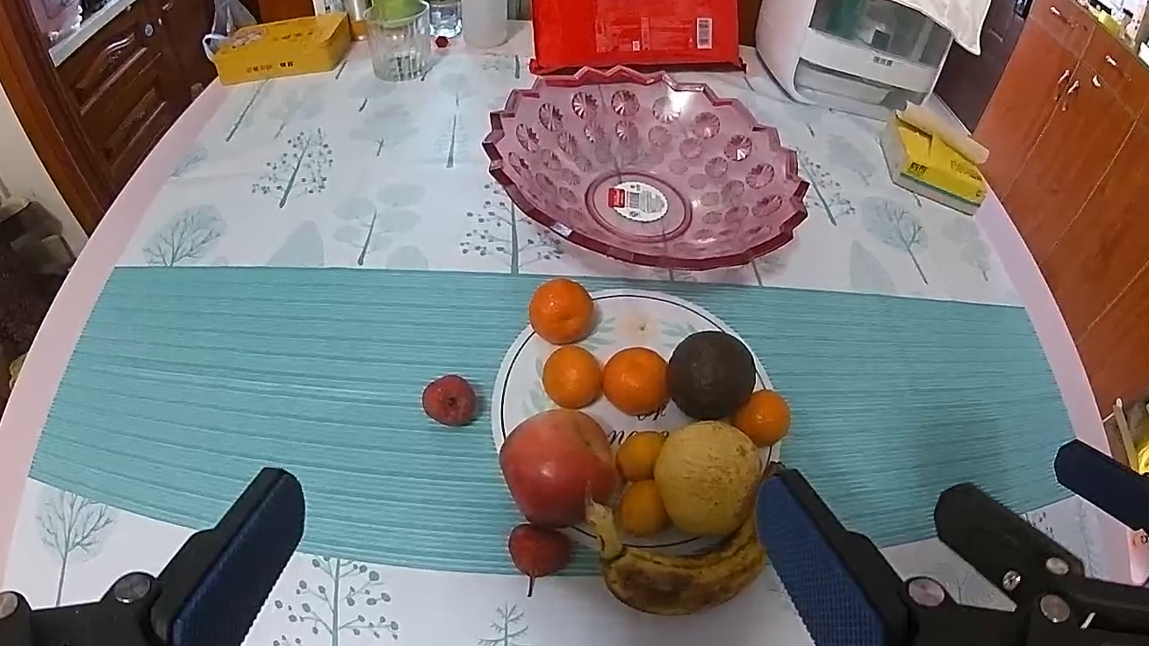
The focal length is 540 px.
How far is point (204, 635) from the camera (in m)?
0.065
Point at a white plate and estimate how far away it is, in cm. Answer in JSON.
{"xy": [631, 318], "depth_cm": 40.4}
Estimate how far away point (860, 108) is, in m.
0.610
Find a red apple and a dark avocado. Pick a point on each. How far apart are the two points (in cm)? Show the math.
Red apple: pixel (558, 461), depth ~ 27.6 cm
Dark avocado: pixel (709, 369), depth ~ 30.8 cm
Difference across the image ~ 10.2 cm
Depth difference = 30.8 - 27.6 = 3.2 cm
Straight-line distance = sqrt(difference across the image**2 + depth difference**2) = sqrt(10.2**2 + 3.2**2) = 10.7 cm
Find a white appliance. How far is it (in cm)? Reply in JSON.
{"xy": [865, 5], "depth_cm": 48.0}
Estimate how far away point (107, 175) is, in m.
1.096
